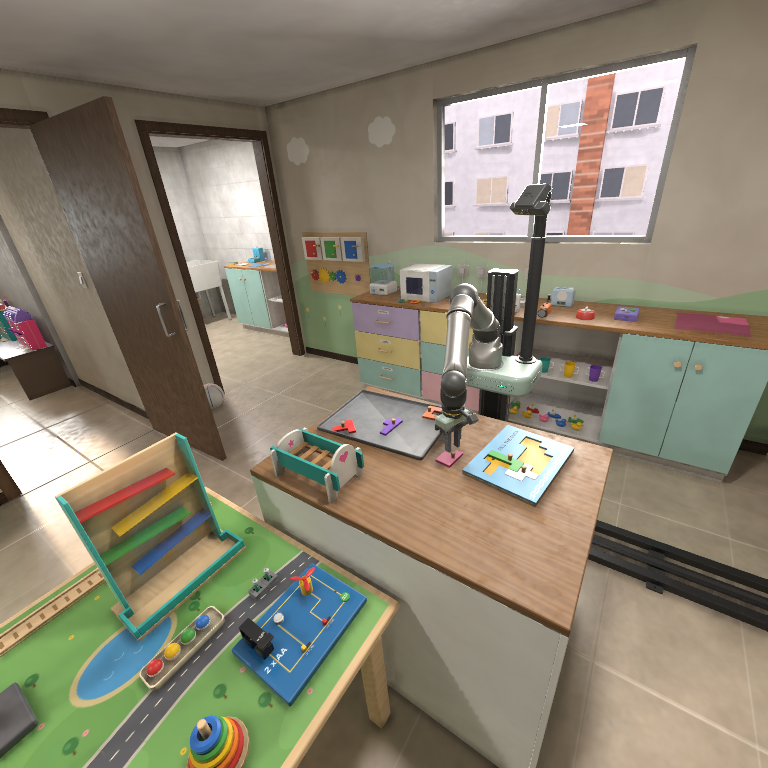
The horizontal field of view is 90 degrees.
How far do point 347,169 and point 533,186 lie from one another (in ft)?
7.069

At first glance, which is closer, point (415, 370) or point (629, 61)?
point (629, 61)

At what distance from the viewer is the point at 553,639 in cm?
79.4

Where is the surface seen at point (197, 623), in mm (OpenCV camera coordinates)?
(-485, 623, 991)

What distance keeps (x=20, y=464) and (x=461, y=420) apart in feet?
10.881

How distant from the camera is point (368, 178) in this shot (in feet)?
9.941

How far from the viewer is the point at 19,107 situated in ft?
6.908

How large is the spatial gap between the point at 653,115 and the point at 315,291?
1782.3cm

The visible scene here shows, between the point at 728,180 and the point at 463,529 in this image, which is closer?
the point at 463,529

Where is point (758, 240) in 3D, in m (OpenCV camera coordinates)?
(1.919, -0.735, 1.952)

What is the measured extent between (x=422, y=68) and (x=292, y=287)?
217.0cm

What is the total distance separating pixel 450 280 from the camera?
2.837 metres

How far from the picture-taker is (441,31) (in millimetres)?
1986

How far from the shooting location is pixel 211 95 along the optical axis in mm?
2832

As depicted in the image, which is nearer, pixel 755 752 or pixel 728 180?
pixel 755 752

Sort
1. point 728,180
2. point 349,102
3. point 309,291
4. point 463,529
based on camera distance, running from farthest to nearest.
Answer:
point 309,291 > point 349,102 > point 728,180 > point 463,529

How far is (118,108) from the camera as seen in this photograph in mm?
2468

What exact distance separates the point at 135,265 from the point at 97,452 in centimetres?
154.1

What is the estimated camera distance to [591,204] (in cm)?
1656.8

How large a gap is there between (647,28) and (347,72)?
5.608 feet

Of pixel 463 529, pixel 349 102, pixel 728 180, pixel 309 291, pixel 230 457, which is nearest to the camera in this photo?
pixel 463 529

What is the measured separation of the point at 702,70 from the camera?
1.823 m

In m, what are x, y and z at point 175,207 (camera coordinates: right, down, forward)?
(-2.909, -2.463, 5.316)
